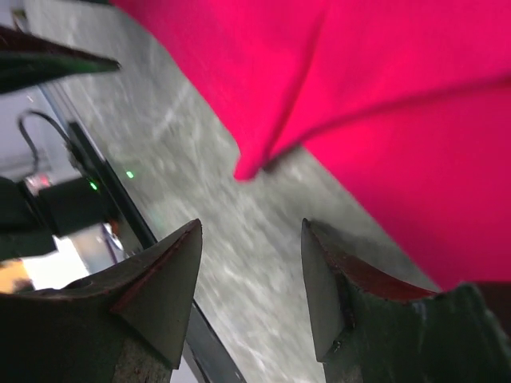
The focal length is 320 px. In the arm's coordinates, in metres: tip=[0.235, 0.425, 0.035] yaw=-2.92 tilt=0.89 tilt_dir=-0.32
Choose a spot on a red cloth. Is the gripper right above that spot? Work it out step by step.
Red cloth: pixel (393, 89)
Spot straight below the gripper: (280, 213)
Error right in the picture ≈ 0.054 m
Error up in the picture ≈ 0.070 m
Picture right, in the arm's axes = (cos(yaw), sin(yaw)) = (cos(-2.92), sin(-2.92)) = (-0.976, -0.220)
Picture up, in the arm's axes = (-sin(yaw), cos(yaw)) = (0.220, -0.976)
Move = error right × picture right + error up × picture up = 0.054 × (-0.976, -0.220) + 0.070 × (0.220, -0.976) = (-0.037, -0.080) m
Target = tip + move = (0.235, 0.425) + (-0.037, -0.080) = (0.198, 0.345) m
Distance to move = √((-0.037)² + (-0.080)²) = 0.088 m
Lined up (within 0.02 m)? 0.088 ≥ 0.02, so no
